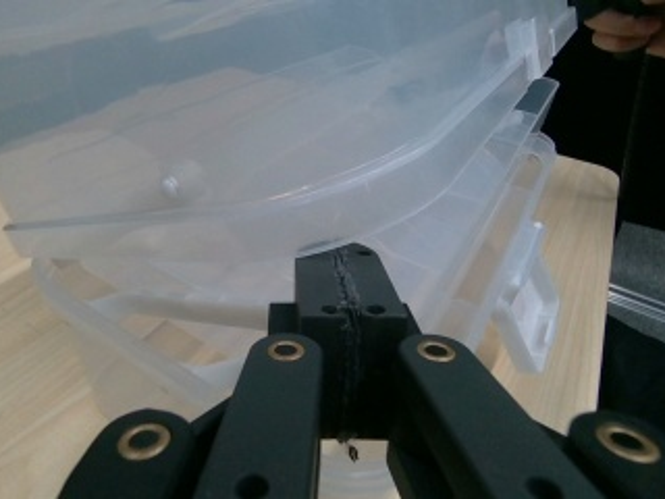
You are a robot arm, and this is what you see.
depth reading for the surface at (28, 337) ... 0.275 m
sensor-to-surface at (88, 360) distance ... 0.244 m
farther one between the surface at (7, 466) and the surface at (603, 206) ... The surface at (603, 206)
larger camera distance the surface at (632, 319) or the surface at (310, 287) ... The surface at (632, 319)
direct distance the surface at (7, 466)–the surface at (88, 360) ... 0.062 m
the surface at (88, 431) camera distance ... 0.234 m
